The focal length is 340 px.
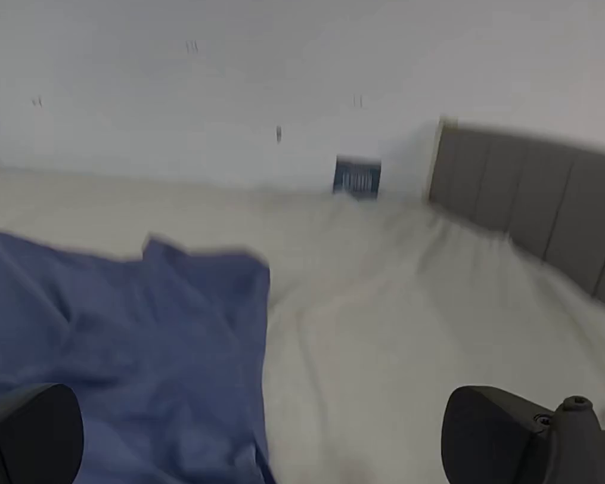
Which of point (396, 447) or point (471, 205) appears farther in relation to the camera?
point (471, 205)

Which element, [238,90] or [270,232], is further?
[238,90]

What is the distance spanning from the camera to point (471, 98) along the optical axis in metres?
1.19

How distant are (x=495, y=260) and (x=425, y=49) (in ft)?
2.74

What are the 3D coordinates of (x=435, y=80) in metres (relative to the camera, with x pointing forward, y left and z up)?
(1.154, -0.526, 0.610)

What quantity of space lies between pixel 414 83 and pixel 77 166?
4.517ft

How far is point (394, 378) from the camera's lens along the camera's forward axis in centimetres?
40.6

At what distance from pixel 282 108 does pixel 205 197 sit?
45.5cm

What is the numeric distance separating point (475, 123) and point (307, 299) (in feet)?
3.73

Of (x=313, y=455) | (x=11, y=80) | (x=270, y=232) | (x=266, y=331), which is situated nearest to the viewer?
(x=313, y=455)

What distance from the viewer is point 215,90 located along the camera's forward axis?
110.8 centimetres

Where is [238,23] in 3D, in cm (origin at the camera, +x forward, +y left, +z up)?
(102.7, 21.2, 77.9)

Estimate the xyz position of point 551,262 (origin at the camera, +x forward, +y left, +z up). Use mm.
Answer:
(655, -578, -51)

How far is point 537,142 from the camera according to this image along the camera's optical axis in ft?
2.41

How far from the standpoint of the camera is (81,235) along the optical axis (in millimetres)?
591

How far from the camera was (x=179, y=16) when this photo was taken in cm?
99.1

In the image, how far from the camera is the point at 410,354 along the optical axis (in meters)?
0.45

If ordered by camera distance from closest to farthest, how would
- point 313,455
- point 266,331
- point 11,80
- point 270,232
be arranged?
point 313,455, point 266,331, point 270,232, point 11,80

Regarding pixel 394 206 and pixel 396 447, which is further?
pixel 394 206

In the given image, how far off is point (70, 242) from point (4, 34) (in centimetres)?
128.7

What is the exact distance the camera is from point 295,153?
1217mm

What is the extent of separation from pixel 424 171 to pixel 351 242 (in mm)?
670

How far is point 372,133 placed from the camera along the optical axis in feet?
3.98
